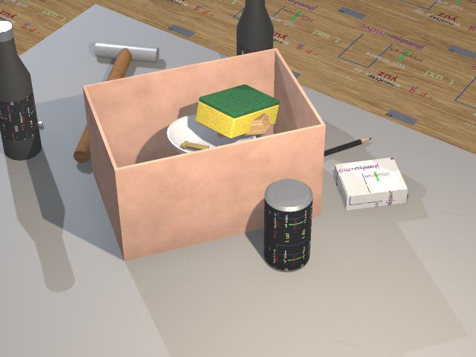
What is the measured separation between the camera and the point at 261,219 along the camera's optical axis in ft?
5.28

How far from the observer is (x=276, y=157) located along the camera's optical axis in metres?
1.54

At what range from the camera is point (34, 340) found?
1.46m

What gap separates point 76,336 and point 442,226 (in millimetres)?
556

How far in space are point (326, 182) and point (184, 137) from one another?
23.5 centimetres

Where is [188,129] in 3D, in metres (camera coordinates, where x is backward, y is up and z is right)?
(-1.642, 0.072, -0.074)

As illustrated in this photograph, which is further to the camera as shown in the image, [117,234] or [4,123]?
[4,123]

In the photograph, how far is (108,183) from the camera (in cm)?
155.2

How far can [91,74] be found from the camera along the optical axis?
1916 millimetres

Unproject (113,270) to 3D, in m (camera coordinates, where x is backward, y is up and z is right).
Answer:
(-1.560, -0.130, -0.176)

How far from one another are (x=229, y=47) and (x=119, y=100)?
166.4 cm

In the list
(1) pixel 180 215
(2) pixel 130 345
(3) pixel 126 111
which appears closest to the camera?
(2) pixel 130 345

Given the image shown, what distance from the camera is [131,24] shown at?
6.671ft

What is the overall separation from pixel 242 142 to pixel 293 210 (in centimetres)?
11.8

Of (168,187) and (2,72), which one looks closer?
(168,187)

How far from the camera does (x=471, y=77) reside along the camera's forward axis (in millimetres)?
3152

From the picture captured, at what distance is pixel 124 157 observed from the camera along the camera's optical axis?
5.608 ft
